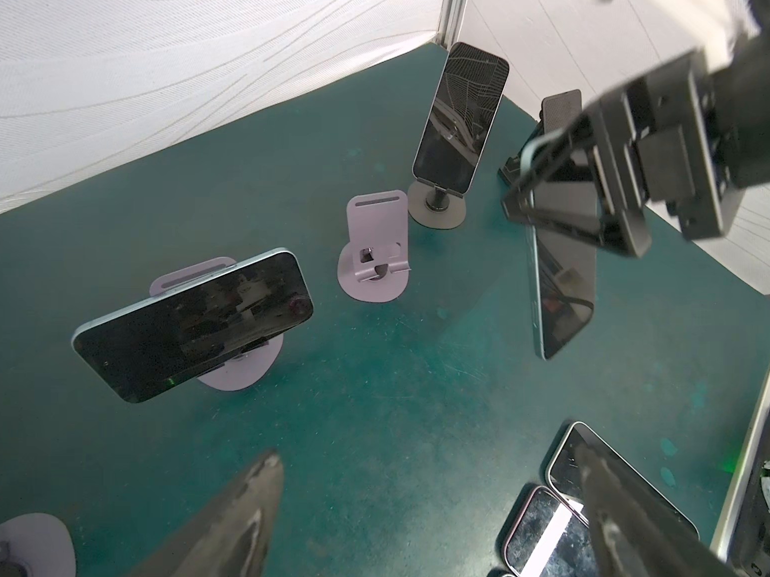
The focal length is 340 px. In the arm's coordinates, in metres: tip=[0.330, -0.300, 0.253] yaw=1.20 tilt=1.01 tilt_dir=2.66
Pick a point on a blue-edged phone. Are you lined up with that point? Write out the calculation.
Blue-edged phone: pixel (560, 291)
Going straight down, the gripper lands at: (377, 486)
Offset right in the picture ≈ 0.106 m
Offset up in the picture ≈ 0.103 m
Picture right, in the arm's axes = (cos(yaw), sin(yaw)) = (cos(1.20), sin(1.20)) = (0.362, 0.932)
Picture up, in the arm's axes = (-sin(yaw), cos(yaw)) = (-0.932, 0.362)
Move = offset right × picture right + offset up × picture up = 0.106 × (0.362, 0.932) + 0.103 × (-0.932, 0.362) = (-0.058, 0.136) m
Target = tip + move = (0.330, -0.300) + (-0.058, 0.136) = (0.272, -0.164) m
Distance to move = √((-0.058)² + 0.136²) = 0.148 m
Lined up (within 0.02 m)? 0.148 ≥ 0.02, so no
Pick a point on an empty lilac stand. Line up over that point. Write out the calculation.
Empty lilac stand: pixel (374, 232)
Going straight down, the gripper lands at: (377, 486)
Offset right in the picture ≈ -0.022 m
Offset up in the picture ≈ 0.196 m
Picture right, in the arm's axes = (cos(yaw), sin(yaw)) = (cos(1.20), sin(1.20)) = (0.362, 0.932)
Picture up, in the arm's axes = (-sin(yaw), cos(yaw)) = (-0.932, 0.362)
Move = offset right × picture right + offset up × picture up = -0.022 × (0.362, 0.932) + 0.196 × (-0.932, 0.362) = (-0.191, 0.050) m
Target = tip + move = (0.330, -0.300) + (-0.191, 0.050) = (0.139, -0.250) m
Distance to move = √((-0.191)² + 0.050²) = 0.197 m
Already lined up (within 0.02 m)? 0.197 ≥ 0.02, so no
